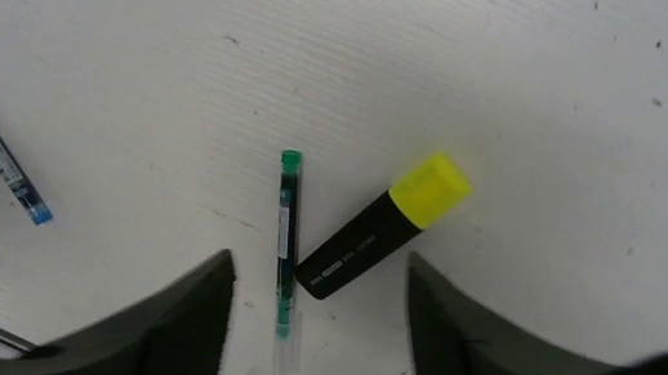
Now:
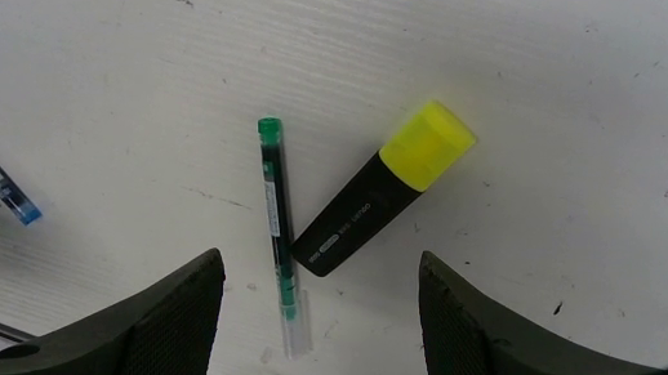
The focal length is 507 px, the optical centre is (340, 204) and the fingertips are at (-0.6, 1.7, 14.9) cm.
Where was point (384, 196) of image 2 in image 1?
[389, 230]
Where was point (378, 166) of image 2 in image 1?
[387, 203]
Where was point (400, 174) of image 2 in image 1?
[406, 212]
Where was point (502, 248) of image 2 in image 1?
[485, 287]
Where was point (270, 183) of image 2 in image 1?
[285, 209]
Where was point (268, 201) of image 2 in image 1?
[281, 225]
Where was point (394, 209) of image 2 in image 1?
[395, 243]
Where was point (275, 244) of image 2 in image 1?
[280, 265]
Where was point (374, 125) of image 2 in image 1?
[385, 167]
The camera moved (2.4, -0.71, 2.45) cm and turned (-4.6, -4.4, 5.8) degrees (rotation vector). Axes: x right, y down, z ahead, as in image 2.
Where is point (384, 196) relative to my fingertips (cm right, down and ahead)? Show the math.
Match in image 1: (389, 230)
Lens distortion: small
Corrected for the turn = (389, 230) rotated by (4.6, 4.4, -5.8) degrees = (429, 182)
Parallax in x = 429 - 384 = 45 px
Pixels from centre = 429 - 340 = 89 px
Depth = (focal length * move right - pixels from centre * move ahead) / parallax = (507 * 2.4 - 89 * 2.45) / 45 = (1216.8 - 218.05) / 45 = 998.75 / 45 = 22.2 cm
Right of the camera = (x - centre x) * depth / focal length = (384 - 340) * 22.2 / 507 = 1.9 cm
Down from the camera = (y - centre y) * depth / focal length = (196 - 204) * 22.2 / 507 = -0.4 cm
Offset = (right, down, depth) - fingertips = (1.9, -0.4, 22.2) - (-0.6, 1.7, 14.9) = (2.5, -2.1, 7.3) cm
Between the fingers? no
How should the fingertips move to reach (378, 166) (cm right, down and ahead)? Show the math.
Match in image 1: (387, 203)
Lens distortion: small
Corrected for the turn = (387, 203) rotated by (4.6, 4.4, -5.8) degrees = (424, 155)
Parallax in x = 424 - 378 = 46 px
Pixels from centre = 424 - 340 = 84 px
Depth = (focal length * move right - pixels from centre * move ahead) / parallax = (507 * 2.4 - 84 * 2.45) / 46 = (1216.8 - 205.8) / 46 = 1011 / 46 = 22.0 cm
Right of the camera = (x - centre x) * depth / focal length = (378 - 340) * 22.0 / 507 = 1.6 cm
Down from the camera = (y - centre y) * depth / focal length = (166 - 204) * 22.0 / 507 = -1.6 cm
Offset = (right, down, depth) - fingertips = (1.6, -1.6, 22.0) - (-0.6, 1.7, 14.9) = (2.2, -3.3, 7.1) cm
Between the fingers? no
